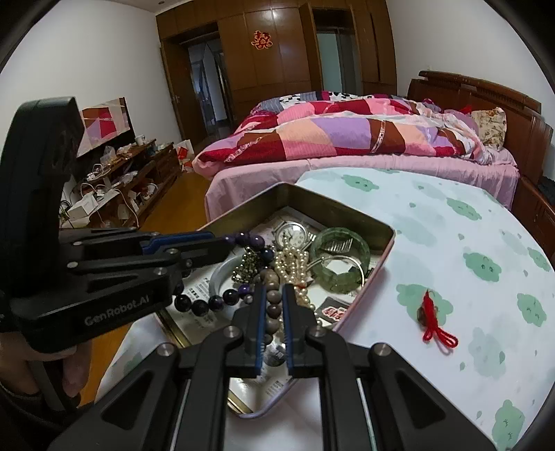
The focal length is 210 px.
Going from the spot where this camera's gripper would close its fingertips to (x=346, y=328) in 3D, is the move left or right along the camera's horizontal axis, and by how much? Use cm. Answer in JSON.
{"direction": "right", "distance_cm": 6.1}

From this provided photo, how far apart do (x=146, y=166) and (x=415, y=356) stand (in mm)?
2032

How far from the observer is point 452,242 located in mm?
197

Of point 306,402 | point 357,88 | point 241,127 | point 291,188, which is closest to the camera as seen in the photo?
point 306,402

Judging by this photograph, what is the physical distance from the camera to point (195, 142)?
10.474 ft

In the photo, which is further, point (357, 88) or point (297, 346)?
point (357, 88)

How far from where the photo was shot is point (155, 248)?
0.423ft

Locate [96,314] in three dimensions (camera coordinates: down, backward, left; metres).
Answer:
(0.029, -0.056, 0.066)

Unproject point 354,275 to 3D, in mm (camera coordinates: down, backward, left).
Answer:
(34, -176, -74)

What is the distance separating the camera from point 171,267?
0.334 ft

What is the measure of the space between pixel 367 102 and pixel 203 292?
49.96 inches

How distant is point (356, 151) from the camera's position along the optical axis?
30.27 inches

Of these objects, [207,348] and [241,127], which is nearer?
[207,348]

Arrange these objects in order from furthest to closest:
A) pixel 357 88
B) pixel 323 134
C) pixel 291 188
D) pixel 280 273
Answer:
pixel 357 88 > pixel 323 134 > pixel 291 188 > pixel 280 273

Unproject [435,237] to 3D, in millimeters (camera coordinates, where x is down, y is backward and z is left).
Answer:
(1, -209, -208)

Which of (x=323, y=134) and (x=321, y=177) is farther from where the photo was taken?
(x=323, y=134)

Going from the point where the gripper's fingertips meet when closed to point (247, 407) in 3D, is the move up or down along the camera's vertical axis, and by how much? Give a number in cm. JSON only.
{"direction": "down", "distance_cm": 8.1}

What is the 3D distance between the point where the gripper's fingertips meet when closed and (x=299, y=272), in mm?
51

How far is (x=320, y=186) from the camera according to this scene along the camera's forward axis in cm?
32.0

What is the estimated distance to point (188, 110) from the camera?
290.6cm

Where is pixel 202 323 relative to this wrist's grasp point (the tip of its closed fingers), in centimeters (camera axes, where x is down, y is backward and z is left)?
(3.8, -3.6, 6.0)

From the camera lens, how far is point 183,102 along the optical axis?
2705 millimetres

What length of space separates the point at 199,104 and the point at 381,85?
3177 millimetres

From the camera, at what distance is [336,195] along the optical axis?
29.9cm

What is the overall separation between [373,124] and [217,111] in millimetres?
4251

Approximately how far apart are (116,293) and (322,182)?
0.317 m

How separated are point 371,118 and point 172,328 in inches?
42.70
